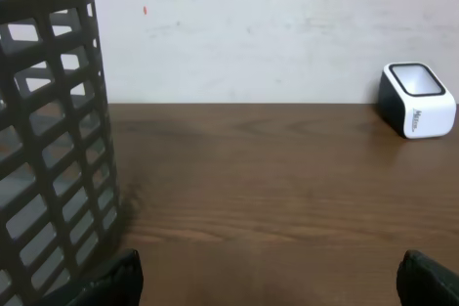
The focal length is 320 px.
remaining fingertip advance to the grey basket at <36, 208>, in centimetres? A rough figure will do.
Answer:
Moving straight along its axis, the tool tip reaches the level of the grey basket at <36, 208> after 8 centimetres.
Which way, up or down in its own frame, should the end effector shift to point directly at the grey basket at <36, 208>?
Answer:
In the gripper frame, pointing straight at the grey basket at <36, 208> requires the gripper to move down.
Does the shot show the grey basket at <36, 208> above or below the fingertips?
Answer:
The grey basket at <36, 208> appears above the fingertips in the shot.
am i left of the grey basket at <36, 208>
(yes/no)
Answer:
No
